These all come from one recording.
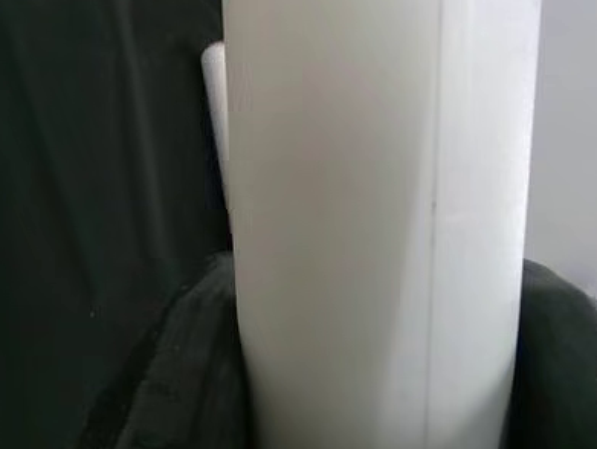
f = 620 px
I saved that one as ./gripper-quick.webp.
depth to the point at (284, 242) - 6.1cm
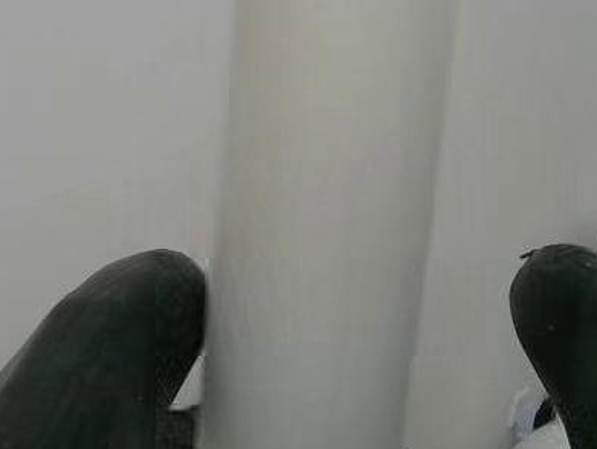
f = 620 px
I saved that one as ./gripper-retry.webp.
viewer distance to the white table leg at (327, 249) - 8.1cm
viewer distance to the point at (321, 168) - 8.0cm
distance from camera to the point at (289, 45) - 8.1cm
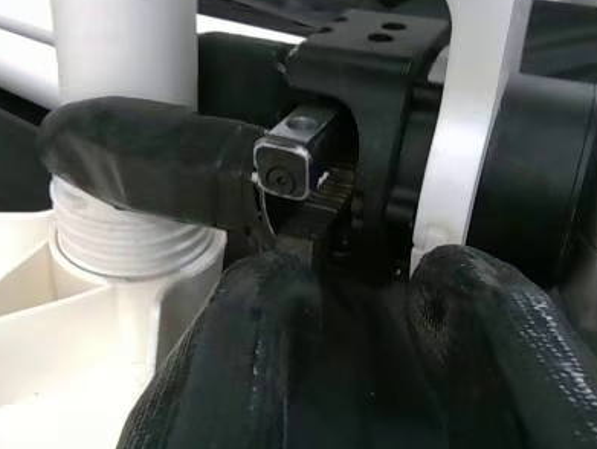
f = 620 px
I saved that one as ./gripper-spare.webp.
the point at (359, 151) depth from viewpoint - 12.7cm
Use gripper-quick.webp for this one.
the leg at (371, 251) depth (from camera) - 5.9cm
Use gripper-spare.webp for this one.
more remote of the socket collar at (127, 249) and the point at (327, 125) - the socket collar at (127, 249)
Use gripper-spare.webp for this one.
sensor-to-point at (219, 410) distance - 6.1cm
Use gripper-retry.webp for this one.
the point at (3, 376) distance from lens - 6.3cm
